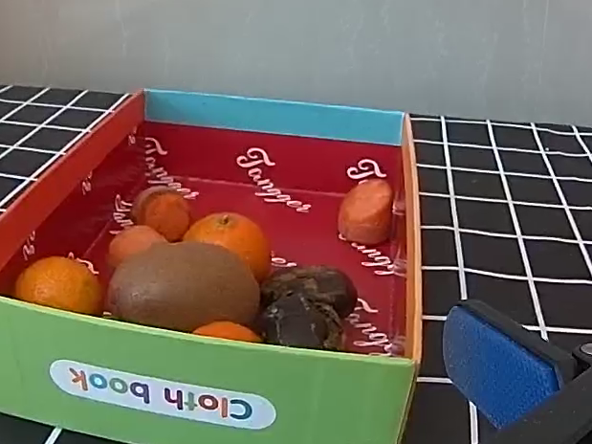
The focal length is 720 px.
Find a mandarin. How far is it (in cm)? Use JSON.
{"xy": [60, 286], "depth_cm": 27.7}
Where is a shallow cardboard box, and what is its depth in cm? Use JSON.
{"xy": [204, 406], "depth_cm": 22.2}
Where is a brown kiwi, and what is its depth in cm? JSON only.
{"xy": [182, 286], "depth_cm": 26.7}
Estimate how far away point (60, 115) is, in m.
0.581
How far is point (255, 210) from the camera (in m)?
0.417
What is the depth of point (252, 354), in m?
0.209
